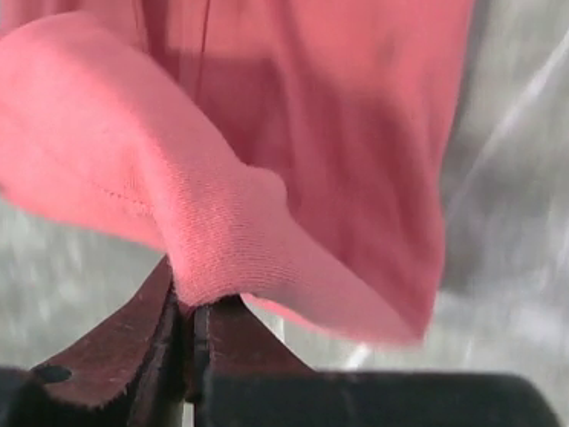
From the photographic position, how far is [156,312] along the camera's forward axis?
0.10 meters

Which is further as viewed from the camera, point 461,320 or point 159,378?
point 461,320

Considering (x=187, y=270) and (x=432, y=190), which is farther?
(x=432, y=190)

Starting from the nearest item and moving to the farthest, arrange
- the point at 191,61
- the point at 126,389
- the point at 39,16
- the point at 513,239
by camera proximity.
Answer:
the point at 126,389 → the point at 513,239 → the point at 191,61 → the point at 39,16

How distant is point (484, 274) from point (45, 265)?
246 millimetres

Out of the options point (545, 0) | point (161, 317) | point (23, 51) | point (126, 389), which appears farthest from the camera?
point (545, 0)

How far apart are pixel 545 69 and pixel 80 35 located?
0.495 feet

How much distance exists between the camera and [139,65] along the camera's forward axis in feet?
0.58

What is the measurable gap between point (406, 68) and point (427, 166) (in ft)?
0.11

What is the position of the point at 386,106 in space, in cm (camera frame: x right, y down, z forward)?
(3.6, -3.8, 21.8)

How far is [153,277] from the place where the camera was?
12.1cm

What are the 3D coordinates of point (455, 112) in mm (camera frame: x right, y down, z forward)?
(60, -36, 220)

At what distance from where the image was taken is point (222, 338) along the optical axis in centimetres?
8.9

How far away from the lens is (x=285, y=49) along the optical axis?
228 millimetres

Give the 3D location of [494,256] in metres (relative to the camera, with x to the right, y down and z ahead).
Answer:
(0.075, 0.015, 0.228)

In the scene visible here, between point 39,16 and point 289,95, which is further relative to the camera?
point 39,16

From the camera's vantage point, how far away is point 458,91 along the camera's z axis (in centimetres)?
20.9

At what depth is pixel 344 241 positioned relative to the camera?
0.23 m

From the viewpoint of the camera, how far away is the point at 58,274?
1.130ft

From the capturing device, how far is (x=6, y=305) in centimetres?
37.7

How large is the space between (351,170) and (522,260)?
0.07 m

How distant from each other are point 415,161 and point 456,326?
7.0 cm
